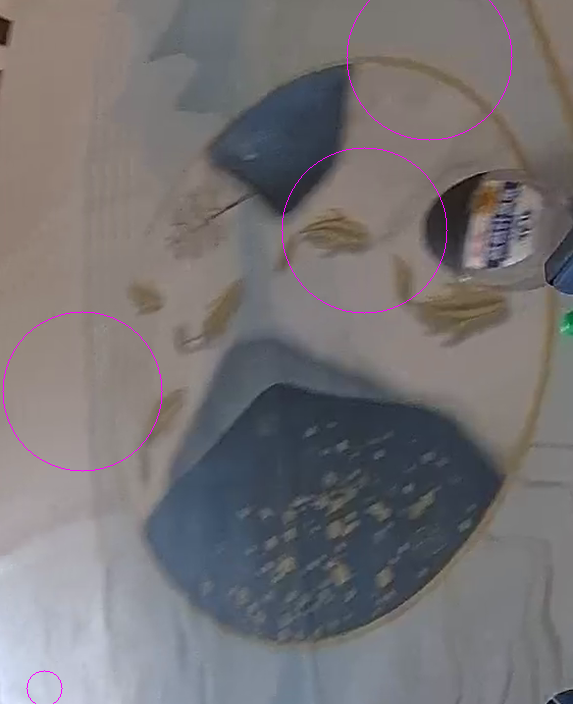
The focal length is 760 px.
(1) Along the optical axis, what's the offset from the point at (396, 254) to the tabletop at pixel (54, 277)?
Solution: 0.203 m.
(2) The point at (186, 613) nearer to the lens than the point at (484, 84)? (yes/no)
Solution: No.
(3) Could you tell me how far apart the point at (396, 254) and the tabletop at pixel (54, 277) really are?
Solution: 0.277 m.
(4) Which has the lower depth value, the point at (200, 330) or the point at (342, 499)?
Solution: The point at (342, 499).
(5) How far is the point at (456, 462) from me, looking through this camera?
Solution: 0.241 m.
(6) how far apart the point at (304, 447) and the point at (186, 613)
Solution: 0.101 m.
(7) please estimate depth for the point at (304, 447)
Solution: 0.291 m.
